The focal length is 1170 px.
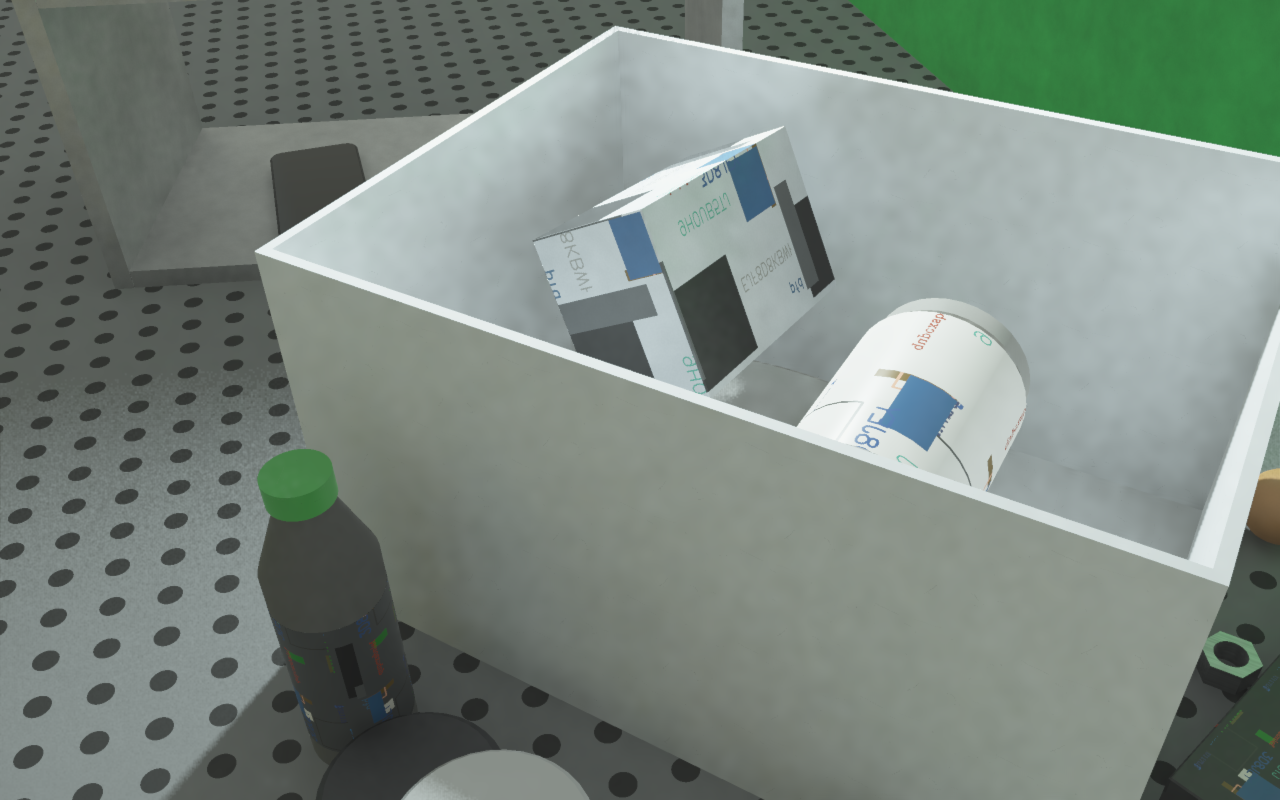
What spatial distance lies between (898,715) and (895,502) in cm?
10.9

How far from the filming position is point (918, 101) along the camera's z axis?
63.2 cm

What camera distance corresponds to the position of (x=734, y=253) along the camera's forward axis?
1.916 feet

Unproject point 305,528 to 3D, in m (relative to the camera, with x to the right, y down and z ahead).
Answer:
(-0.136, 0.052, 0.478)

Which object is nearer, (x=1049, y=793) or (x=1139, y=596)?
(x=1139, y=596)

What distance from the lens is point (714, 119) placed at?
27.80 inches

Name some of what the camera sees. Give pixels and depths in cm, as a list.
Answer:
- bottle (330, 604): 48.9 cm
- nut (1233, 654): 59.3 cm

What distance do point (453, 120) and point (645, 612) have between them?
705 millimetres

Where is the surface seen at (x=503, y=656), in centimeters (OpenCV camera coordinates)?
(-6.9, 13.0, 59.5)

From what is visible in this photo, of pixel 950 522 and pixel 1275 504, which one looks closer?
pixel 950 522

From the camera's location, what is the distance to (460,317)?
46.8 centimetres

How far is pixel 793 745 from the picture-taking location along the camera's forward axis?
0.506 metres

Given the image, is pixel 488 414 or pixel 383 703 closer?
pixel 488 414

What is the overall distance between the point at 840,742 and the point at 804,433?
0.513 ft

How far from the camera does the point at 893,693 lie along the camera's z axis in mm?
453

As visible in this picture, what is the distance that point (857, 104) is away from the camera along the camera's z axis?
0.651 m

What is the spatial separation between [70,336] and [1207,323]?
753 millimetres

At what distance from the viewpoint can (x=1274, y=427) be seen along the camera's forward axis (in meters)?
0.740
